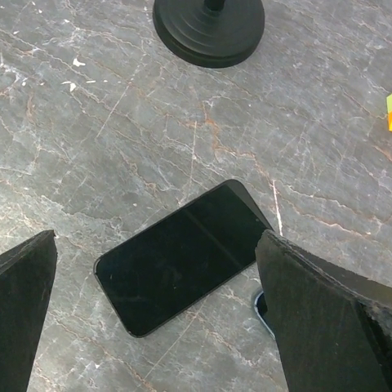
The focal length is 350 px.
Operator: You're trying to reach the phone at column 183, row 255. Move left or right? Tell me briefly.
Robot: Right, no doubt.
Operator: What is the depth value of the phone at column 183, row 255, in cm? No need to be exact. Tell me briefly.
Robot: It's roughly 29cm from the lens.
